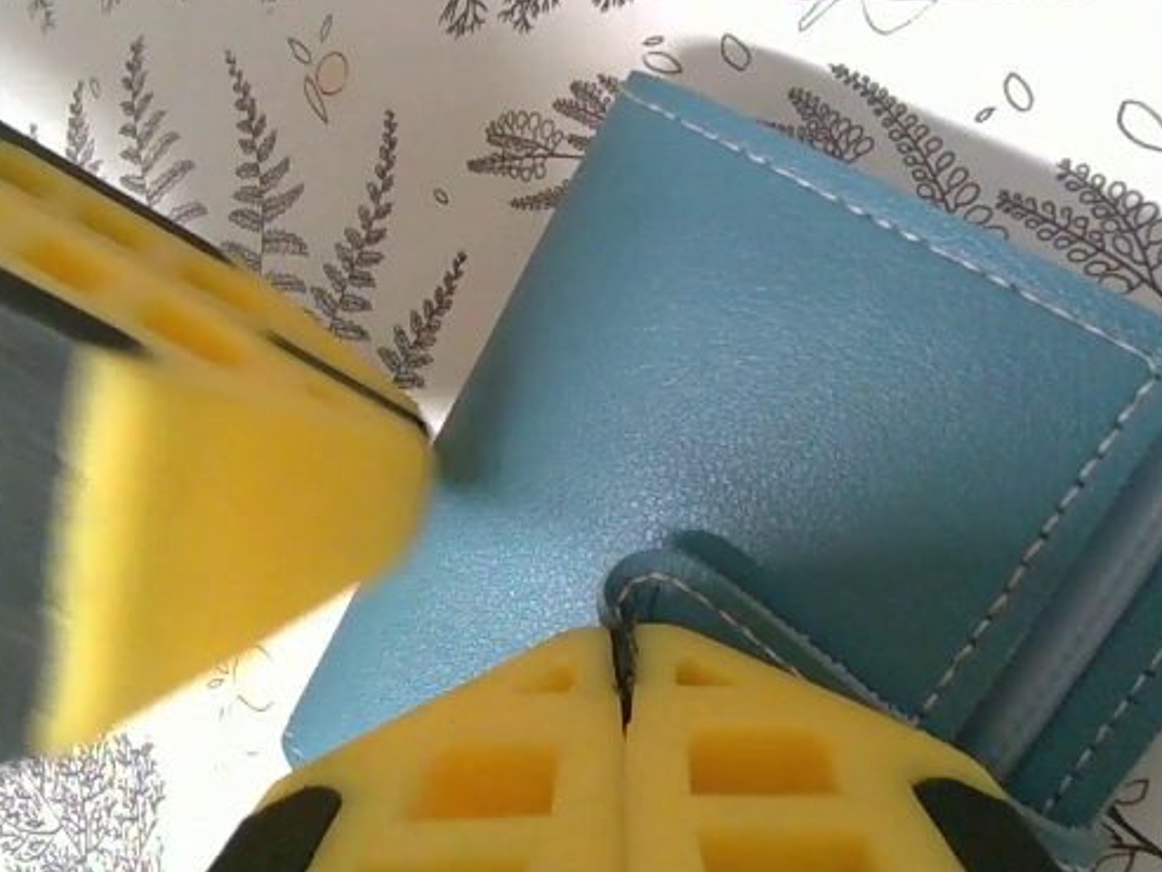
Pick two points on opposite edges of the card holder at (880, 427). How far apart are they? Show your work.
Actual span: about 8.1 cm
Edges: (458, 399), (1137, 753)
Span in pixels = sqrt((1137 - 458)^2 + (753 - 399)^2) = 766 px
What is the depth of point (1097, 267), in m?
0.10
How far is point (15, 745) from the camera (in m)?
0.07
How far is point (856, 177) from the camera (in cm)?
9.2
